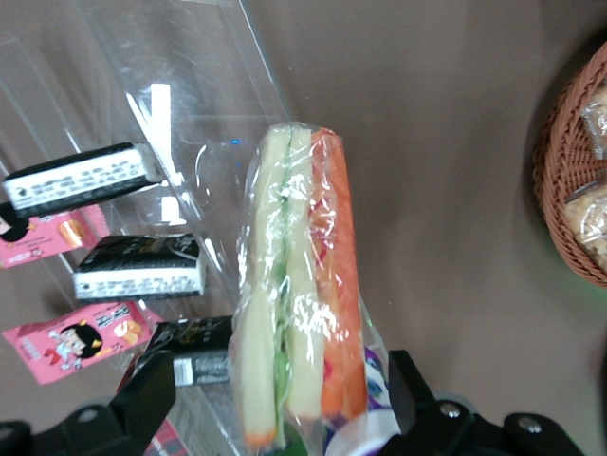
**alignment move for the sandwich near <299, 285>? Tell me briefly.**
Move 1 cm to the right and 3 cm up to align with the sandwich near <299, 285>.

